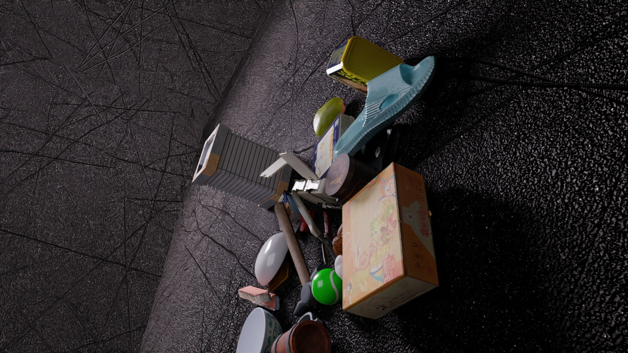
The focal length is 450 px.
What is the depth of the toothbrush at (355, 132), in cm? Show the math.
Edge pixels: (361, 111), (362, 153)
Real size across the view ≈ 9.4 cm
Size in pixels = √((362 − 361)² + (153 − 111)²) = 42 px
Distance from the camera = focal length × real size / size in pixels = 450 × 9.4 / 42 = 100.7 cm
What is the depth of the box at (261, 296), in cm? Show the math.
Edge pixels: (238, 290), (279, 305)
Real size across the view ≈ 11.0 cm
Size in pixels = √((279 − 238)² + (305 − 290)²) = 44 px
Distance from the camera = focal length × real size / size in pixels = 450 × 11.0 / 44 = 112.5 cm
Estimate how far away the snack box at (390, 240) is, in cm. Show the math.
Edge pixels: (389, 165), (391, 311)
Real size across the view ≈ 22.6 cm
Size in pixels = √((391 − 389)² + (311 − 165)²) = 146 px
Distance from the camera = focal length × real size / size in pixels = 450 × 22.6 / 146 = 69.7 cm
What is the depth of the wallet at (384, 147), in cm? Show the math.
Edge pixels: (400, 124), (377, 170)
Real size across the view ≈ 10.0 cm
Size in pixels = √((400 − 377)² + (170 − 124)²) = 51 px
Distance from the camera = focal length × real size / size in pixels = 450 × 10.0 / 51 = 88.2 cm
